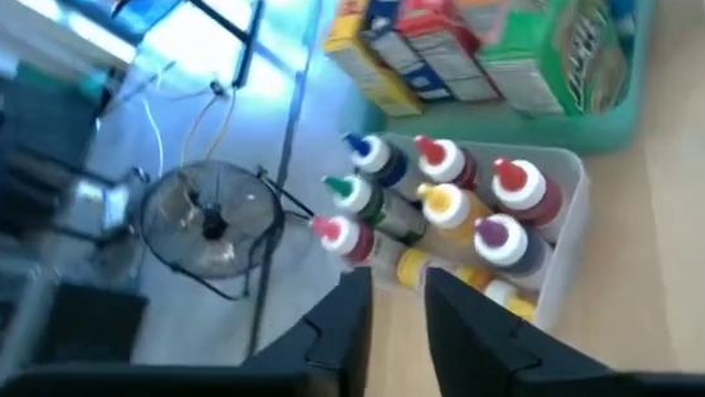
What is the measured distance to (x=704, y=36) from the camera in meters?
0.293

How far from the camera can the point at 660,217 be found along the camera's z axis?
27.0 centimetres

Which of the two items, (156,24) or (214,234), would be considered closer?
(214,234)

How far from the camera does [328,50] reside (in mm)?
383

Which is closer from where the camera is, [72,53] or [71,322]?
[71,322]

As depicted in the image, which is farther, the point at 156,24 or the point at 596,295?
the point at 156,24

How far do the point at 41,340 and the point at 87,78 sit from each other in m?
3.206

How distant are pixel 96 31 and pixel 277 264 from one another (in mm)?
3792

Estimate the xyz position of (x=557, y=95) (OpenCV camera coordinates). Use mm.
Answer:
(128, -64, 257)

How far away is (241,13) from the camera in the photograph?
10.532 ft

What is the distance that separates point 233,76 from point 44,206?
6.405 ft

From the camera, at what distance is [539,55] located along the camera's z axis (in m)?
0.237

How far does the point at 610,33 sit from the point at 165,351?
2429mm

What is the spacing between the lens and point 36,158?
344.5 centimetres

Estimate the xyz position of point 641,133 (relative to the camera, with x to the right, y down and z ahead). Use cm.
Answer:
(21.0, -4.7, 29.6)

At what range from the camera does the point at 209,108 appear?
299.2 centimetres

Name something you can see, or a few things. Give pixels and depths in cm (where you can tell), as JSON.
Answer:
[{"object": "clear bin", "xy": [566, 236]}, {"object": "tiny bottles", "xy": [457, 201], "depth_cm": 26.3}]

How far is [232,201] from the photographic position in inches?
66.01
